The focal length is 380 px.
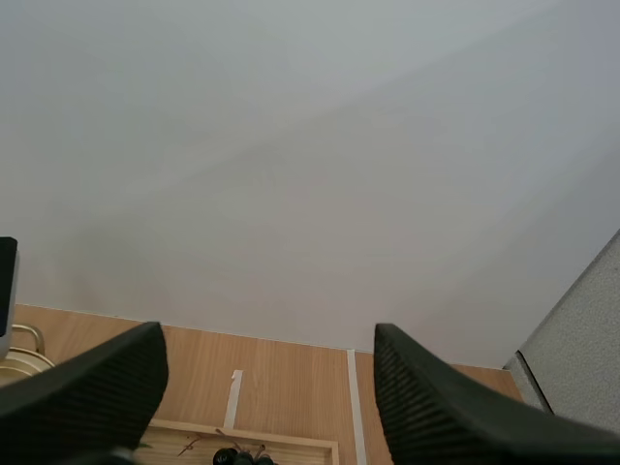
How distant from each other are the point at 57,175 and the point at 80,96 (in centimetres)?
10.1

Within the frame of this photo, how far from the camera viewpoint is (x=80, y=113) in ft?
1.178

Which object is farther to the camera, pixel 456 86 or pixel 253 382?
pixel 253 382

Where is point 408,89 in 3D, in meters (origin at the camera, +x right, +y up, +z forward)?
(0.089, 0.136, 0.347)

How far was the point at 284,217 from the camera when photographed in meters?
0.431

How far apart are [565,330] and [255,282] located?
1.412ft

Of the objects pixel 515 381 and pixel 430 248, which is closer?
pixel 430 248

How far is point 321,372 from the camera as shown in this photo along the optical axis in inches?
21.10

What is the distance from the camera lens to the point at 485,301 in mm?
517

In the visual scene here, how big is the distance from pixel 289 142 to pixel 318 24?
109mm

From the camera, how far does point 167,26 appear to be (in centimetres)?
31.5

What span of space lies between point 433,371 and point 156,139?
36.8 cm

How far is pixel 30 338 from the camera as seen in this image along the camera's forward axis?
0.484m

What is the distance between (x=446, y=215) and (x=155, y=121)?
326mm

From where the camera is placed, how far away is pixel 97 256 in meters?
0.468

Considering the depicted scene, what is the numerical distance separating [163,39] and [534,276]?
1.663ft

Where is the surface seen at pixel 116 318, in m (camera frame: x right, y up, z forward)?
(-0.282, -0.118, 0.537)

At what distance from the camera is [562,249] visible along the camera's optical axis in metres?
0.465

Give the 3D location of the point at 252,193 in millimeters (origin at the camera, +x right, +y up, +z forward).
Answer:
(-66, 47, 412)

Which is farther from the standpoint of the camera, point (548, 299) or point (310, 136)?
point (548, 299)

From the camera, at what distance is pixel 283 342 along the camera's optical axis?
1.852 ft

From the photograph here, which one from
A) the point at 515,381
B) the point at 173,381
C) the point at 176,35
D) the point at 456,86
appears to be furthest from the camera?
the point at 515,381

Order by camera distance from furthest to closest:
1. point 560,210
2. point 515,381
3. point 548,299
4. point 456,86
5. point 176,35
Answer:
point 515,381, point 548,299, point 560,210, point 456,86, point 176,35
